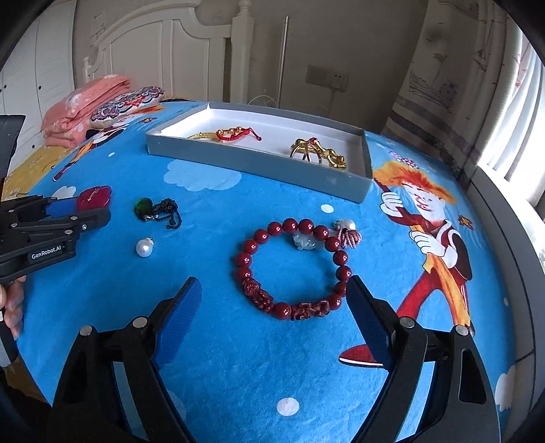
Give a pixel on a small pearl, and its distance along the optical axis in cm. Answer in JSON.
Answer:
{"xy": [348, 225], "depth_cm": 17.1}

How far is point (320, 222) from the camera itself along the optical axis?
0.186m

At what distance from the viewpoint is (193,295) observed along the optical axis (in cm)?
10.3

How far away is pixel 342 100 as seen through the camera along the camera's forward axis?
2.445 ft

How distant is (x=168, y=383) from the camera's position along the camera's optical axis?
86 mm

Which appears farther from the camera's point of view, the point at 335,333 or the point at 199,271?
the point at 199,271

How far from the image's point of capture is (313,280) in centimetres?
14.5

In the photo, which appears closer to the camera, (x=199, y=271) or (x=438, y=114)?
(x=199, y=271)

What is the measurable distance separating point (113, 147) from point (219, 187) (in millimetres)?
261

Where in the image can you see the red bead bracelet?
(293,269)

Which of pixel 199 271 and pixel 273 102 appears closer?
pixel 199 271

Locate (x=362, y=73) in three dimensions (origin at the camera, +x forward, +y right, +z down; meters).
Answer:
(0.634, 0.362, -0.619)

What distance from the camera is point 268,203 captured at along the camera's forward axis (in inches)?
7.74

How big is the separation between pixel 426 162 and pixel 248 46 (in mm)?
832

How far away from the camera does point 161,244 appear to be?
15.4cm

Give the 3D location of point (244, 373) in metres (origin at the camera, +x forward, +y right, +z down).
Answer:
(0.098, -0.017, 0.085)

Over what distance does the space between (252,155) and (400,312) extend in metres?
0.198

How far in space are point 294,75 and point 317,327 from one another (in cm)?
93.5

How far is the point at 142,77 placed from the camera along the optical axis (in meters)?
0.826
